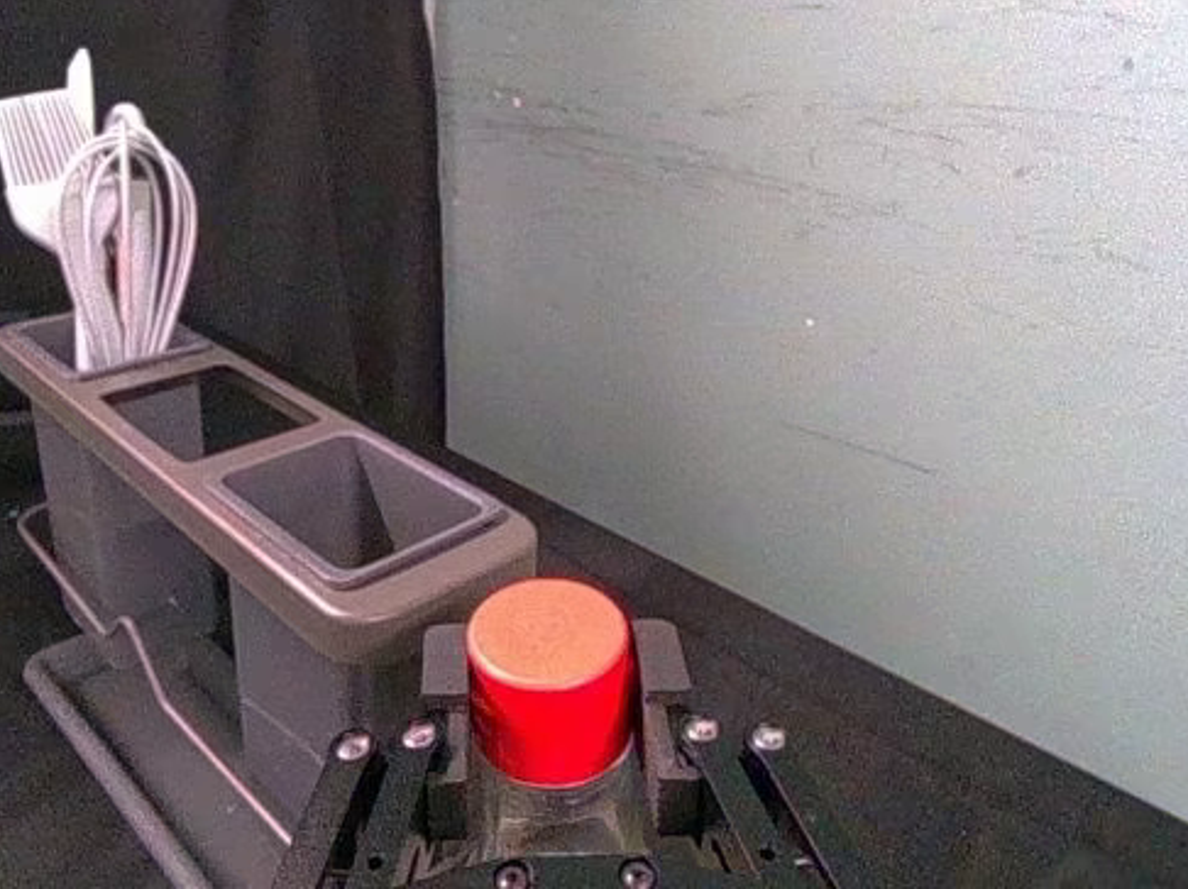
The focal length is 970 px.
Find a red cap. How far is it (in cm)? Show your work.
Location: (570, 699)
Endpoints: (550, 580), (550, 782)
Size in pixels = 782 - 580 = 202 px
Real size ≈ 2.9 cm
Depth = focal length · real size / size in pixels = 970 · 2.9 / 202 = 13.9 cm
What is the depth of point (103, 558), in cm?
33.8
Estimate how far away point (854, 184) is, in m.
0.684
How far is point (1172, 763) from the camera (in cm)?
61.3
